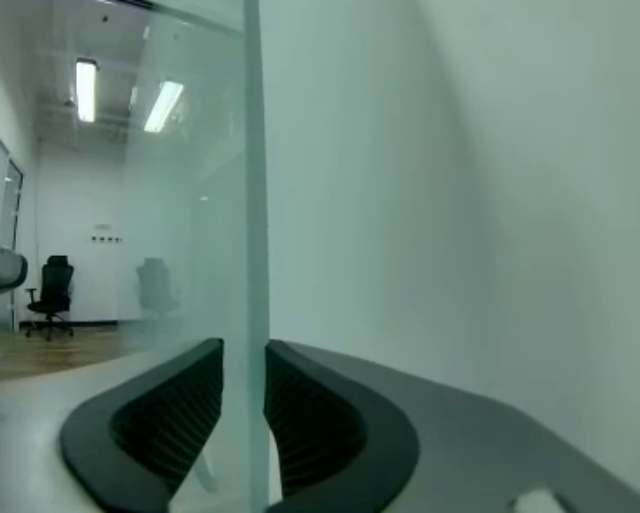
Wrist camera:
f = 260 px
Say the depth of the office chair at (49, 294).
2.11 metres
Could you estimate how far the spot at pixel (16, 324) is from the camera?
1.84 metres
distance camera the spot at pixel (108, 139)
2.87 metres
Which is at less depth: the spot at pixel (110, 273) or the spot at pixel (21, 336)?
The spot at pixel (21, 336)
